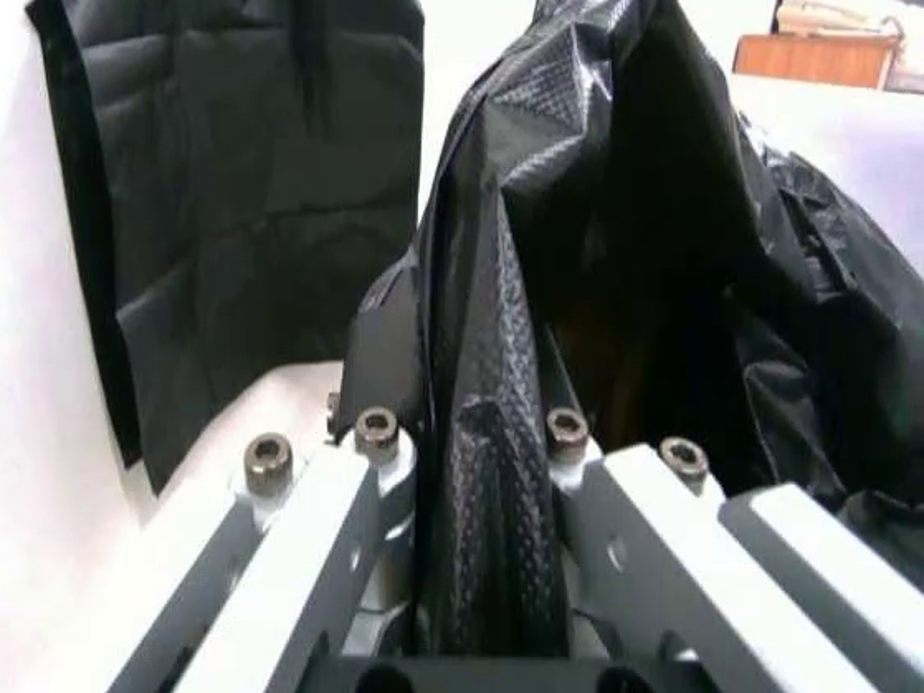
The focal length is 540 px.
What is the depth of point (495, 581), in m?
0.09
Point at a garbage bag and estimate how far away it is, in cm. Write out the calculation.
Position in the image: (235, 68)
Edge pixels: (68, 207), (418, 140)
Span in pixels = sqrt((418 - 68)**2 + (207 - 140)**2) = 356 px
Physical span ~ 28.5 cm
Distance = focal length * physical span / span in pixels = 540 * 28.5 / 356 = 43.2 cm
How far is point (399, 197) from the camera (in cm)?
50.6
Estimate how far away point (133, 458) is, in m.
0.42
